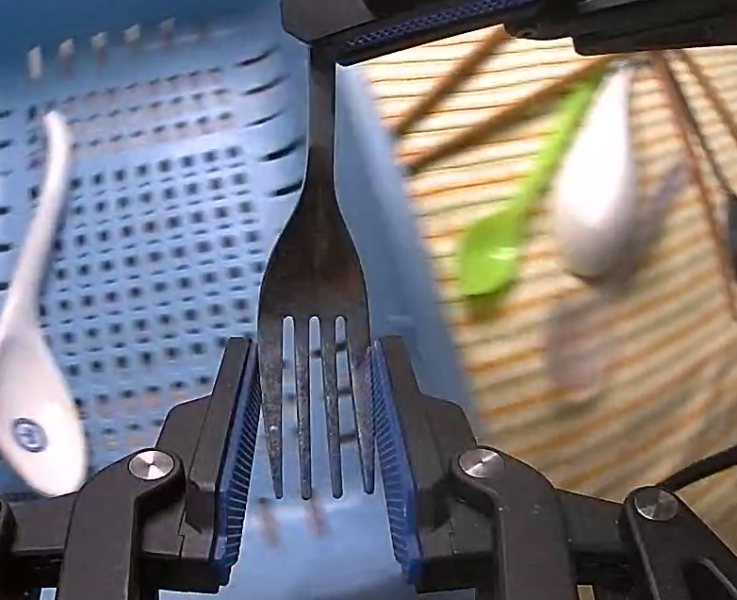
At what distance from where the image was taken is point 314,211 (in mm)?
123

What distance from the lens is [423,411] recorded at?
0.324 ft

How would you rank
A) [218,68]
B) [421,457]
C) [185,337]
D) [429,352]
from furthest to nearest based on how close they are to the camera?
[218,68], [185,337], [429,352], [421,457]

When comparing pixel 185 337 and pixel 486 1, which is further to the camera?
pixel 185 337

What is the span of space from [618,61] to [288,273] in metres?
0.251

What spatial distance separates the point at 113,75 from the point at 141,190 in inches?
2.58

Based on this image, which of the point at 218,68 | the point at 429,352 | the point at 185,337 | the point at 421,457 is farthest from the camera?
the point at 218,68

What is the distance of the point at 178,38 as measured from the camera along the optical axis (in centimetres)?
25.4

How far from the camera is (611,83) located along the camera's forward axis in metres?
0.261

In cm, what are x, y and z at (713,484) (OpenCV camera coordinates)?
(16.5, 9.4, 23.3)

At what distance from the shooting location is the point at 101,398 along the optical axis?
0.699 feet

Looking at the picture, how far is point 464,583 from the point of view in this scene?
0.075 metres

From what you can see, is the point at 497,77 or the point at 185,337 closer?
the point at 185,337

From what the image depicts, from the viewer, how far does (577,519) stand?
0.076m

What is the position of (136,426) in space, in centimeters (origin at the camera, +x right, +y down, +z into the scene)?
(-9.0, 5.3, 21.3)

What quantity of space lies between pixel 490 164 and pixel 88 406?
0.199 metres

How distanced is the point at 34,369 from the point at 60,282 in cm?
4.0

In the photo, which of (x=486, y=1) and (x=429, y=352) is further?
(x=429, y=352)

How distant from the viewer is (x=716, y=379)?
0.804 ft

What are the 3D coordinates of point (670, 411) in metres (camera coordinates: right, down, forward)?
(0.137, 0.055, 0.235)

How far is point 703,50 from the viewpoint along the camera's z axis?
0.989 feet

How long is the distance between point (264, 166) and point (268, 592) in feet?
0.565

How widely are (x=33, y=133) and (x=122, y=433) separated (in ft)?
0.481
